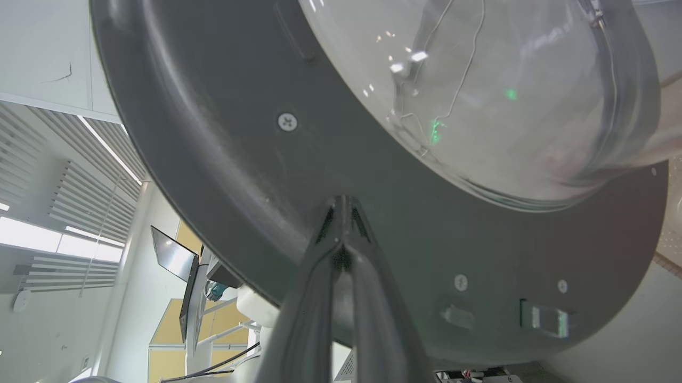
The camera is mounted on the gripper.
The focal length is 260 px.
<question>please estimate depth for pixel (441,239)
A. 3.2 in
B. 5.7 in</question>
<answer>B. 5.7 in</answer>
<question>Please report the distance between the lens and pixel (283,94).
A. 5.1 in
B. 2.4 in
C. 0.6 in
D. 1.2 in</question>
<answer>A. 5.1 in</answer>
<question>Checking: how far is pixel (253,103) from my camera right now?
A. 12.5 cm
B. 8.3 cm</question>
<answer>A. 12.5 cm</answer>
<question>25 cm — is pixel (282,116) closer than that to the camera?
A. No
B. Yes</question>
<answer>B. Yes</answer>
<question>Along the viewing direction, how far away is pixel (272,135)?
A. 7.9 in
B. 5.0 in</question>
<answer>B. 5.0 in</answer>
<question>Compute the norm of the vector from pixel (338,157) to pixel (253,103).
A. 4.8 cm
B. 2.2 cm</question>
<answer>A. 4.8 cm</answer>
